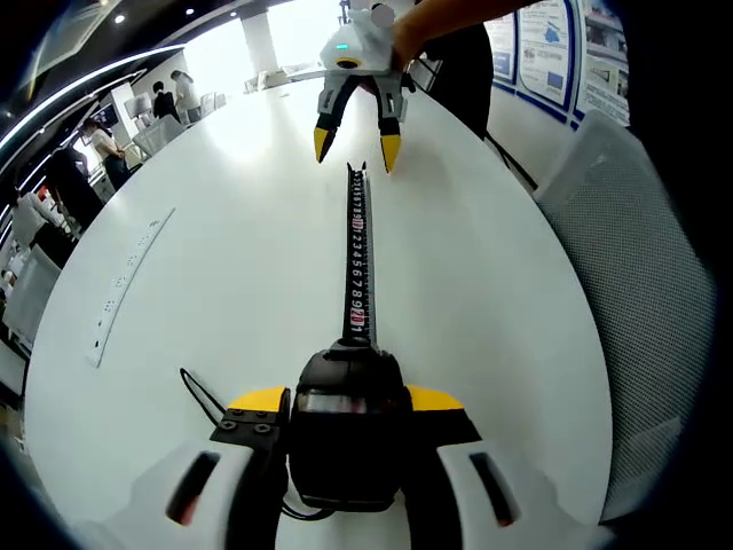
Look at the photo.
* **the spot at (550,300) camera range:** 17.8 centimetres
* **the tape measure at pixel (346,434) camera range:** 7.0 centimetres
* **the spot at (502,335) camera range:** 16.6 centimetres
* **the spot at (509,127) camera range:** 135.2 centimetres
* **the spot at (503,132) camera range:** 143.8 centimetres
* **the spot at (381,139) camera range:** 27.3 centimetres
